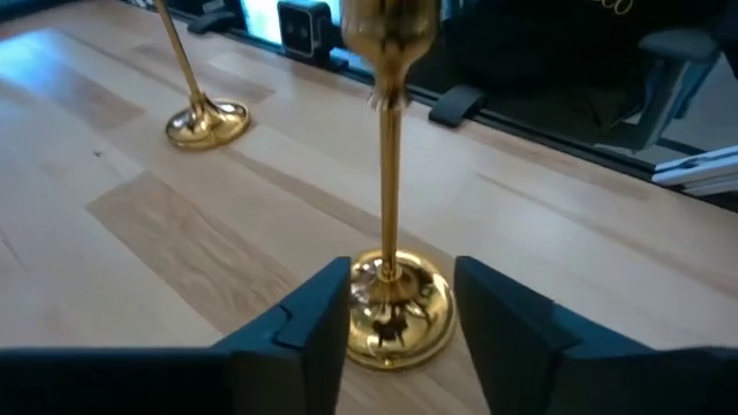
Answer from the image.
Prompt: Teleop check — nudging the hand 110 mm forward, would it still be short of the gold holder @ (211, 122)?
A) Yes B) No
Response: A

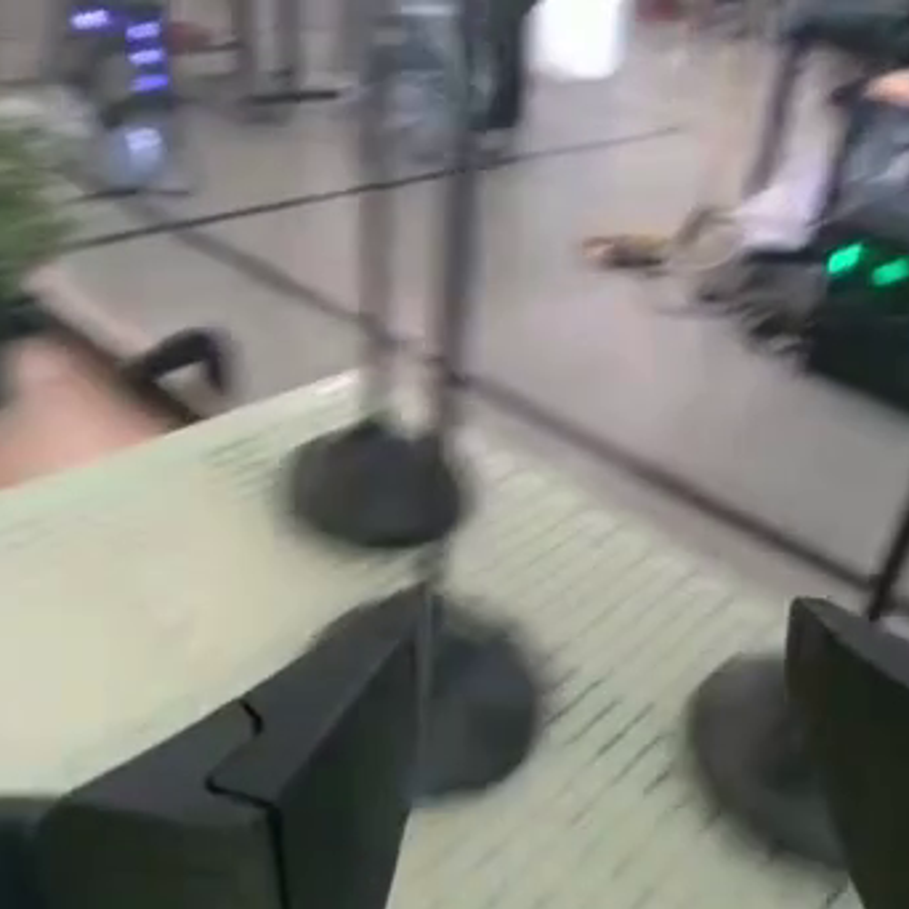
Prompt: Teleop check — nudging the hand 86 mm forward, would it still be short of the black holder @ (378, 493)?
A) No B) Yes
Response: B

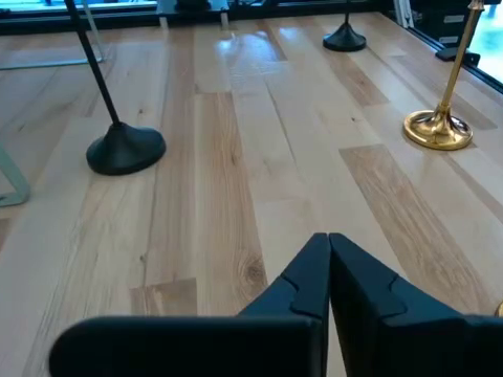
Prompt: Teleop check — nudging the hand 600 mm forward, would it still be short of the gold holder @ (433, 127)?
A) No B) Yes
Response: A

